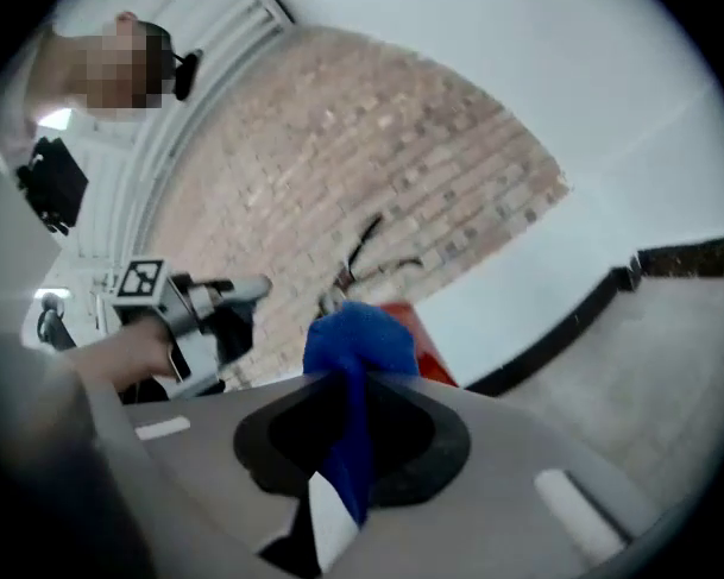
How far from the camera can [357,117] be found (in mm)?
494

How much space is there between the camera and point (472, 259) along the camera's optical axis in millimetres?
446

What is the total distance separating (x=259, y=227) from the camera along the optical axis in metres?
0.65

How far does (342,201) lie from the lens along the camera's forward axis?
541 millimetres

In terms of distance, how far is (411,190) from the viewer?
18.78 inches

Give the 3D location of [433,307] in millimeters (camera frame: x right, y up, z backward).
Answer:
(198, -50, -477)

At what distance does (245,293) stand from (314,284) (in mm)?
405

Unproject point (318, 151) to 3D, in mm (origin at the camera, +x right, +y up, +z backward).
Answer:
(-162, 511, -550)

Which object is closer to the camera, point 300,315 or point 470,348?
point 470,348

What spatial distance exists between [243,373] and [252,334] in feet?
2.57

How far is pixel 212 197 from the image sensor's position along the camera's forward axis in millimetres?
749

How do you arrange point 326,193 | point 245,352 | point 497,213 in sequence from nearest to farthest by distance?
point 245,352, point 497,213, point 326,193

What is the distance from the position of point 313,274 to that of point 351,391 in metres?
0.53

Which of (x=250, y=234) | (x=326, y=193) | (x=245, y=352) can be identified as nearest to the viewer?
(x=245, y=352)

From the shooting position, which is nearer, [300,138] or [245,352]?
[245,352]

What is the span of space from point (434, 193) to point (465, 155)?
16.7cm

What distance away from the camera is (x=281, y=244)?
0.62 metres

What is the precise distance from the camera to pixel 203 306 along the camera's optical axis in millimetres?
152

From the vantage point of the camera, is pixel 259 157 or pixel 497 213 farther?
pixel 259 157

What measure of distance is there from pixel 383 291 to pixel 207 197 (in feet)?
3.68

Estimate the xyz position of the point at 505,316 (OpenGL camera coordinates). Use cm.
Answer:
(37.4, -7.4, -39.3)

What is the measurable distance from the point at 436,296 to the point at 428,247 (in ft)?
0.46

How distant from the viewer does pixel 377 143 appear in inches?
19.22
